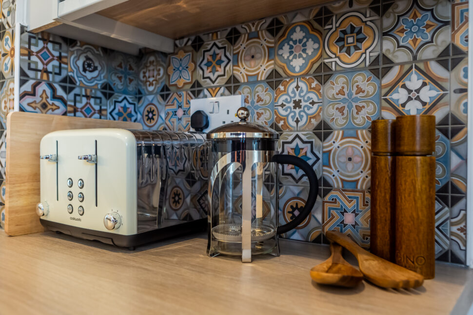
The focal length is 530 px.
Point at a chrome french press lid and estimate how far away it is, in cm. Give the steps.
Position in the image: (242, 129)
Edge pixels: (207, 133), (274, 130)
Span in pixels = √((274 - 207)² + (133 - 130)²) = 67 px
Actual span ≈ 9.9 cm
Depth = focal length × actual span / span in pixels = 530 × 9.9 / 67 = 78.3 cm
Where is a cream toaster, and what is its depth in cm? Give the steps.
Position in the image: (122, 184)
Edge pixels: (40, 182), (206, 185)
Span in pixels = √((206 - 40)² + (185 - 182)²) = 166 px
Actual span ≈ 26.8 cm
Depth = focal length × actual span / span in pixels = 530 × 26.8 / 166 = 85.6 cm
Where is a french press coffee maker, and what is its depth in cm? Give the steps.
Position in the image: (247, 189)
Edge pixels: (247, 110), (247, 262)
Span in pixels = 262 - 110 = 152 px
Actual span ≈ 22.8 cm
Depth = focal length × actual span / span in pixels = 530 × 22.8 / 152 = 79.5 cm
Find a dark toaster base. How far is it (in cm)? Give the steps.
Position in the image: (128, 238)
Edge pixels: (42, 225), (206, 228)
Span in pixels = √((206 - 42)² + (228 - 225)²) = 164 px
Actual span ≈ 26.7 cm
Depth = focal length × actual span / span in pixels = 530 × 26.7 / 164 = 86.3 cm
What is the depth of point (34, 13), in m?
0.978
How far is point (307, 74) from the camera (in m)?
0.912
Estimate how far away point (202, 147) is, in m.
0.952
